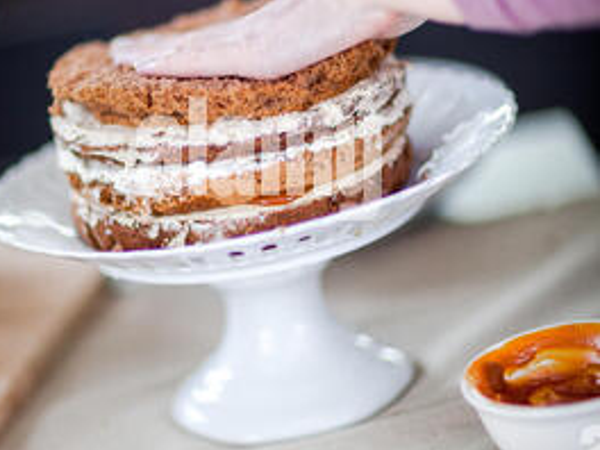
### narrower than 0.05 m, the cake stand pedestal base at pixel [287, 367]? Answer yes or no.
no

### From this vantage point, how far off is the cake stand pedestal base at pixel [287, 367] (m)? Answer in a sentence.
That's 1.035 m.

